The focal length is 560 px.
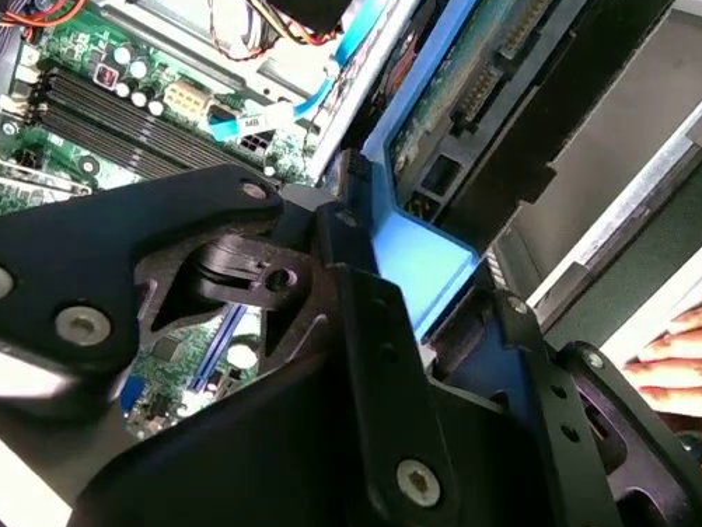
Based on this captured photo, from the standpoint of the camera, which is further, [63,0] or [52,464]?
[63,0]

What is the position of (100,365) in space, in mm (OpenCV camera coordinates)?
(-29, 12, 64)

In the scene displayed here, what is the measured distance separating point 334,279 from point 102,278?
3.7 cm

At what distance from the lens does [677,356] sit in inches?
14.69

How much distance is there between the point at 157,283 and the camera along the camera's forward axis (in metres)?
0.092

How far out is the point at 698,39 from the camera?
6.68 inches

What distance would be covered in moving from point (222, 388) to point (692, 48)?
0.337m

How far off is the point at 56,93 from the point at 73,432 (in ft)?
0.894

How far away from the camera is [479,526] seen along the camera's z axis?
0.234 feet

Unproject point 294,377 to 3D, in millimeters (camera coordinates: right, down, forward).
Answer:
(-8, 16, 81)

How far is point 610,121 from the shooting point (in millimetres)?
215

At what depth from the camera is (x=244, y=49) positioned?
279mm

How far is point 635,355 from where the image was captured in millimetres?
397

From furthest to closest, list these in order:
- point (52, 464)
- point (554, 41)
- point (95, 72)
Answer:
point (95, 72) > point (554, 41) > point (52, 464)

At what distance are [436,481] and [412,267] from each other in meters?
0.070

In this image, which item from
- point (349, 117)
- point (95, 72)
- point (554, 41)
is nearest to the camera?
point (554, 41)

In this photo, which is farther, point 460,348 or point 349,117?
point 349,117

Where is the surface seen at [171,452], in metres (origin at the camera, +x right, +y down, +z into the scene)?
(-0.020, 0.021, 0.063)

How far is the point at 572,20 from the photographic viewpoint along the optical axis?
11.3 cm

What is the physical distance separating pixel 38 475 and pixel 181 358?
337mm

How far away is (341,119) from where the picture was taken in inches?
6.45

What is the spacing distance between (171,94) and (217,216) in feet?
0.689

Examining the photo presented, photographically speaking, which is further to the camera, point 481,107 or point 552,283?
point 552,283
